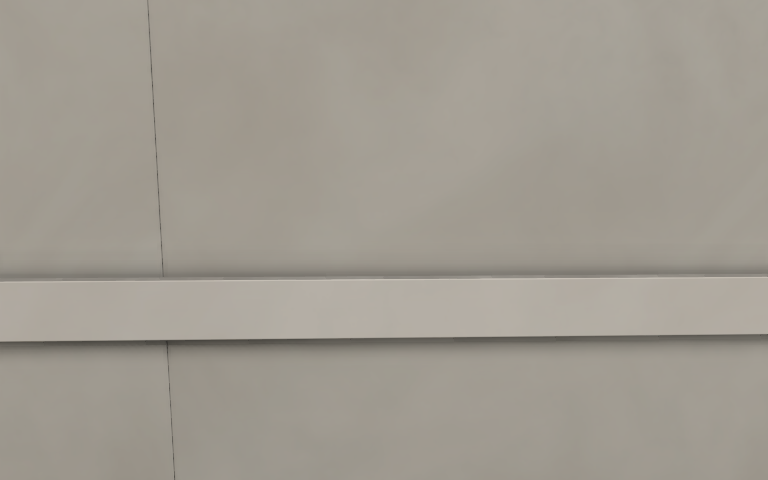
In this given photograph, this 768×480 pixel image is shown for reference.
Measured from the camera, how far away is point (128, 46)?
629mm

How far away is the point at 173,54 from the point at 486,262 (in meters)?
0.482

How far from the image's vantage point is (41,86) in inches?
24.86

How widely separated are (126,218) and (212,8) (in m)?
0.289

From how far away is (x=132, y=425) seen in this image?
691 millimetres

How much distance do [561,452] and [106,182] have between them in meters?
0.720

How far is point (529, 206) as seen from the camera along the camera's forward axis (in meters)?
0.670

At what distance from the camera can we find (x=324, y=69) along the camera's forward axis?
25.17 inches

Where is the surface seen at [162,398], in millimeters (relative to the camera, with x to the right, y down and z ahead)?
(-303, 216, 688)

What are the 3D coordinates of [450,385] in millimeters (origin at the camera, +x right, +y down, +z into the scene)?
(92, 202, 698)

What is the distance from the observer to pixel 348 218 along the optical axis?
0.664 m

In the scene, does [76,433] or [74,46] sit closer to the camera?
[74,46]

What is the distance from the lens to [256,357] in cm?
68.4

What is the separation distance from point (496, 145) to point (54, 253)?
0.595 metres

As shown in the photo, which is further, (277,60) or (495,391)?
(495,391)

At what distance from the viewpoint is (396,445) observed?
2.318 feet

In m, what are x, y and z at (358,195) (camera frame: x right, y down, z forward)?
(-0.033, -0.058, 0.661)

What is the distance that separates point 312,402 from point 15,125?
52.4 centimetres

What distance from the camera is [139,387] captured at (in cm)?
68.5

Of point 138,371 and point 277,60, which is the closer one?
point 277,60

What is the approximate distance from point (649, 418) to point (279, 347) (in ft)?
1.738
